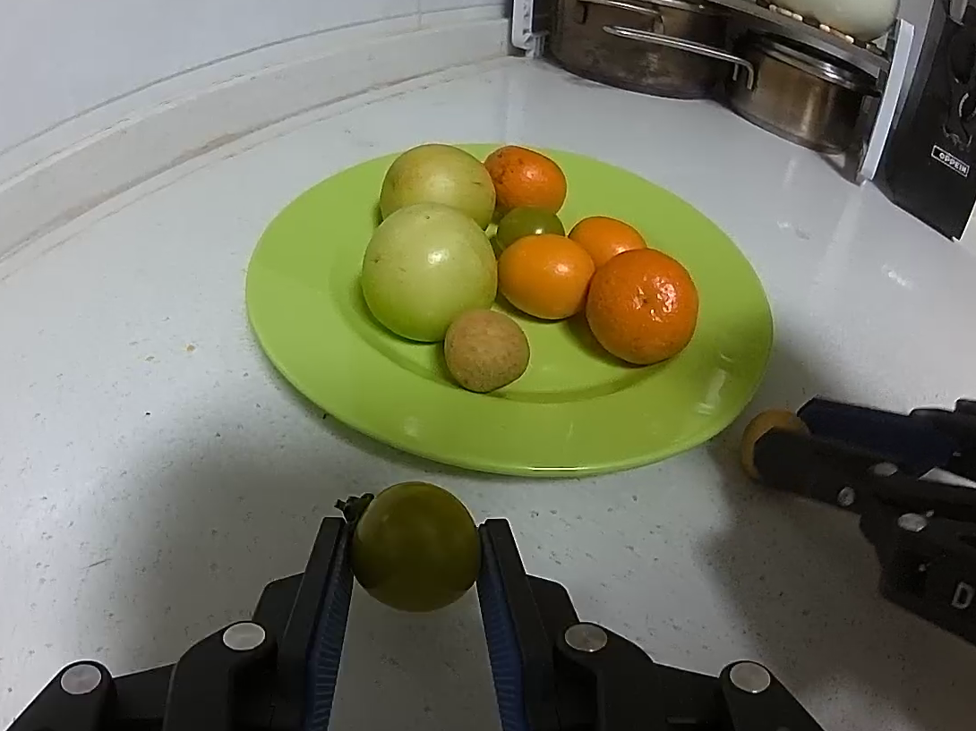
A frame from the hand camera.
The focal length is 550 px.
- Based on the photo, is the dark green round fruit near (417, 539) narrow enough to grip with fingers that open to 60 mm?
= Yes.
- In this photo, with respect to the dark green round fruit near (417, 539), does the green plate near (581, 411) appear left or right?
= right
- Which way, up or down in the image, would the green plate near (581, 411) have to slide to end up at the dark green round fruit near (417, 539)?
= down
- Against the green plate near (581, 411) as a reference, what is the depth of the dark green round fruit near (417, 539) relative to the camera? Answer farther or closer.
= closer
